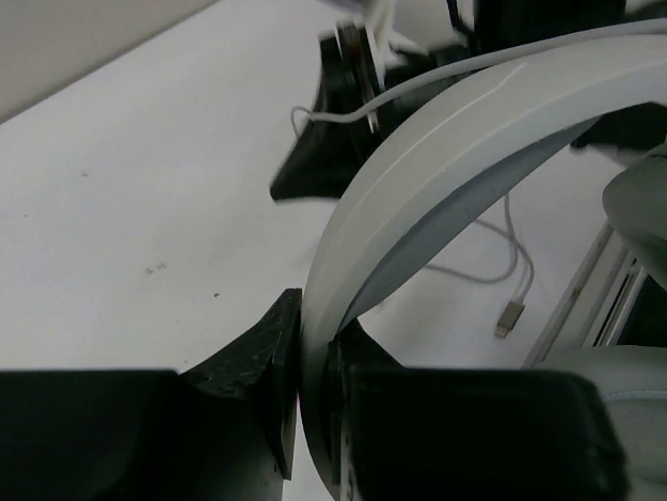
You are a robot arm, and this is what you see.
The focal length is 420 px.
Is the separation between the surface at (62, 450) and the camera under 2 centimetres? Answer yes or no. No.
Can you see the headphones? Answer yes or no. Yes.
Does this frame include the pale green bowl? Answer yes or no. No.
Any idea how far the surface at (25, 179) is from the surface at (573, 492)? About 63.2 centimetres.
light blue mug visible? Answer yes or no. No.
